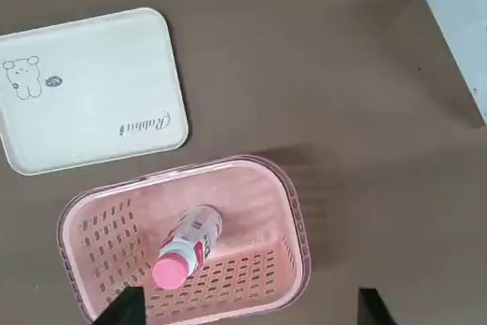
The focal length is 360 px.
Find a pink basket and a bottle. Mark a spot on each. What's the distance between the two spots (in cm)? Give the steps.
Pink basket: at (113, 229), depth ~ 53.4 cm
Bottle: at (187, 246), depth ~ 44.4 cm
Gap across the image ~ 13.2 cm
Depth gap = 53.4 - 44.4 = 9.0 cm
Total distance = sqrt(gap across the image**2 + depth gap**2) = sqrt(13.2**2 + 9.0**2) = 16.0 cm
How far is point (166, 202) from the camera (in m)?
0.61
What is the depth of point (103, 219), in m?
0.51
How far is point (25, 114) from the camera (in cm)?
58.5
